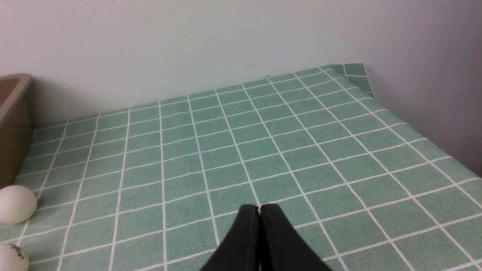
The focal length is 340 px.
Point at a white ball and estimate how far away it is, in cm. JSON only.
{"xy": [17, 197], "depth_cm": 34.9}
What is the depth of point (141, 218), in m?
0.350
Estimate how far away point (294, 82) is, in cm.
58.4
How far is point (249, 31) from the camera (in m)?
0.561
